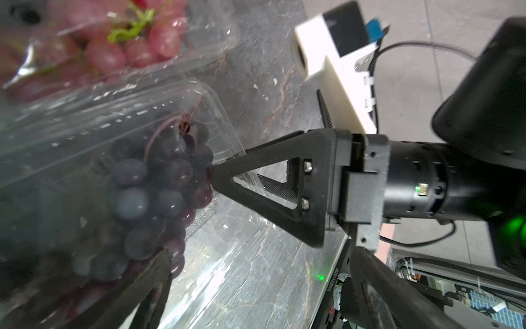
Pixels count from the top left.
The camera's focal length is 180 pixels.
<question>Left or right of the gripper: the container seen at (105, 169)? Reply in plain English.</question>
<answer>Relative to the gripper, the container seen at (105, 169) is on the left.</answer>
<question>Going 3 cm along the direction the fingers point: short of the container seen at (105, 169) still? Reply YES or NO.</question>
<answer>YES</answer>
